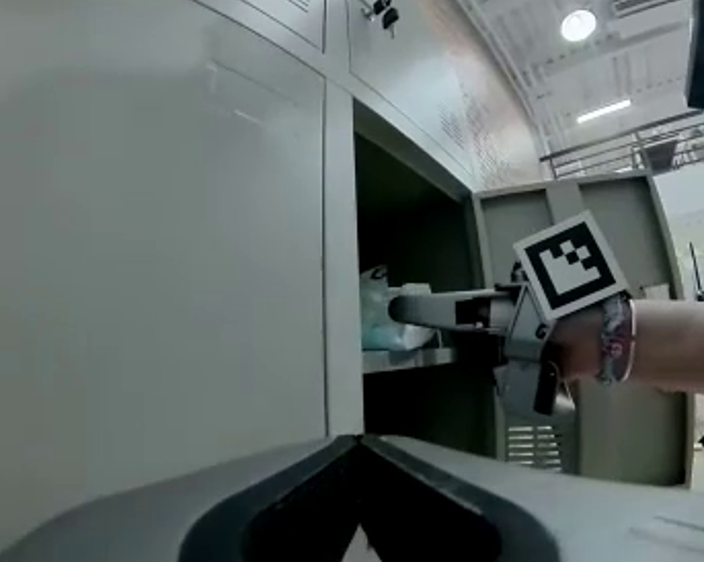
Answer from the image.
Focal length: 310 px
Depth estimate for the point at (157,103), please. 12.3 cm
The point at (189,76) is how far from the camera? 13.8 cm
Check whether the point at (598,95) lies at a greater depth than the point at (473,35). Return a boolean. True
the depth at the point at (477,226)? 40.3 cm
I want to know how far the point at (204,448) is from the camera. 11.2 cm
